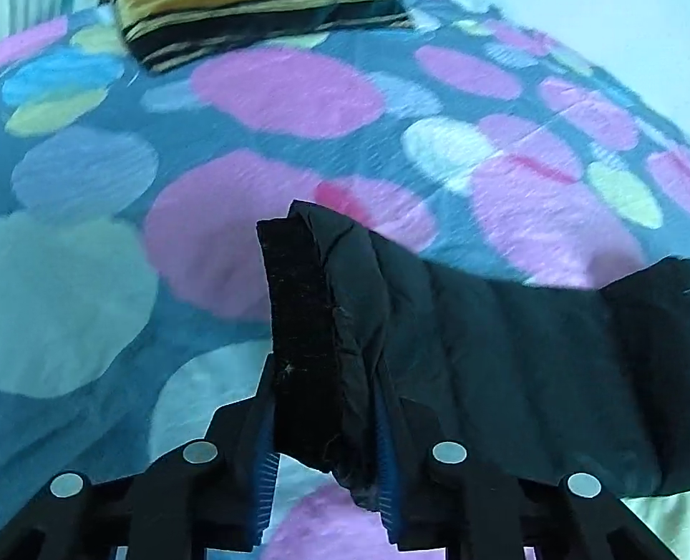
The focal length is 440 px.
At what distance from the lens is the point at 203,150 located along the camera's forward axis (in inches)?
10.41

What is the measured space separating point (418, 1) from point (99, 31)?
1.638 ft

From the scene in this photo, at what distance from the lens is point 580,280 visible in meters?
0.274

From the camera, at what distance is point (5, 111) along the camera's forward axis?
0.253m

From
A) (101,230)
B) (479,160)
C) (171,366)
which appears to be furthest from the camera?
(479,160)

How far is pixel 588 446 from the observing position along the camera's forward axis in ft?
0.561

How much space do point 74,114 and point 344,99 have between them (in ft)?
0.728

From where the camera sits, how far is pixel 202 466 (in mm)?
71

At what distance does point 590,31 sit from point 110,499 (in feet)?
2.942

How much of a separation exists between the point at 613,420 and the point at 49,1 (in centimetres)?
63.9

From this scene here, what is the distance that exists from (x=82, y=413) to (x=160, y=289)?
0.227ft

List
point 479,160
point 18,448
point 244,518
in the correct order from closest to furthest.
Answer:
point 244,518, point 18,448, point 479,160

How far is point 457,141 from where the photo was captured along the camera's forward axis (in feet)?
1.157

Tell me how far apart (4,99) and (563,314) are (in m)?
0.435

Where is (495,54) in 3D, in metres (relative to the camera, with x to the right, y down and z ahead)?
(0.213, -0.311, 0.534)

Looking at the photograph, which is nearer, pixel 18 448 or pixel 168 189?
pixel 18 448

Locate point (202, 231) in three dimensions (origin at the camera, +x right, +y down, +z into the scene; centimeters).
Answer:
(-7.4, -2.5, 22.1)

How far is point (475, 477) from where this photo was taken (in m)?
0.070

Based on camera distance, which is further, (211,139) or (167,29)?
(167,29)

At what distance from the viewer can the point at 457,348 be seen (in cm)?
18.8

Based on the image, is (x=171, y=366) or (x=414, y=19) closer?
(x=171, y=366)

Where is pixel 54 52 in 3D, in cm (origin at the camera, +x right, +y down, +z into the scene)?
(-27.8, -21.7, 31.7)

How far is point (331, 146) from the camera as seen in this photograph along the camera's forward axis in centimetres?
30.6
